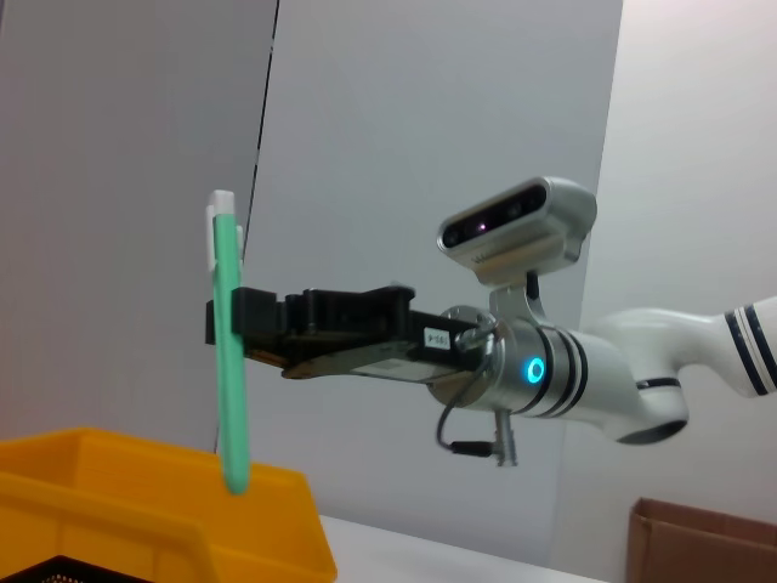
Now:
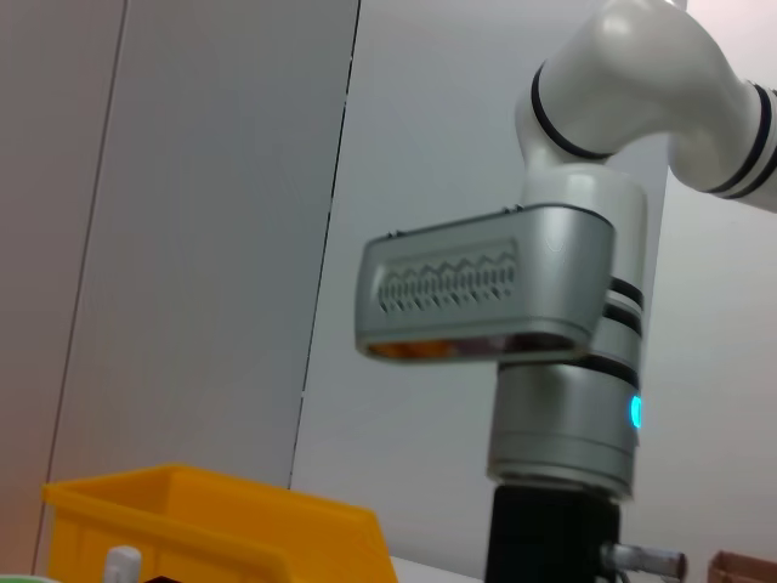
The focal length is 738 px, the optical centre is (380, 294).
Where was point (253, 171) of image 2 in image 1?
[170, 109]
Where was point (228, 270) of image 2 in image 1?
[144, 217]
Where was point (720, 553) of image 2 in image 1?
[640, 499]
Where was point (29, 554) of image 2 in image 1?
out of view
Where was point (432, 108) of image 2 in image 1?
[366, 48]
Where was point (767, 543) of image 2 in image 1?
[685, 489]
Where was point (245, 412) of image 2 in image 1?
[166, 370]
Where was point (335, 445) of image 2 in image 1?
[264, 403]
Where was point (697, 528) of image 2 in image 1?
[619, 476]
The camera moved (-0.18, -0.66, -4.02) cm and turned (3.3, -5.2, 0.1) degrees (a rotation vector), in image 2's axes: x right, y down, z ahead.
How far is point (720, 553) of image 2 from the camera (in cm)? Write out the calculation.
In image 1: (640, 499)
Lens distortion: small
Corrected for the turn = (640, 499) rotated by (-3.3, 5.2, -0.1) degrees = (724, 554)
Shift in x = 724 − 720 = 4 px, too small to triangulate
Estimated depth ≈ 236.3 cm
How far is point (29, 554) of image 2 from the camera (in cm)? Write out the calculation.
In image 1: out of view, so can't triangulate
Estimated depth ≈ 55.4 cm
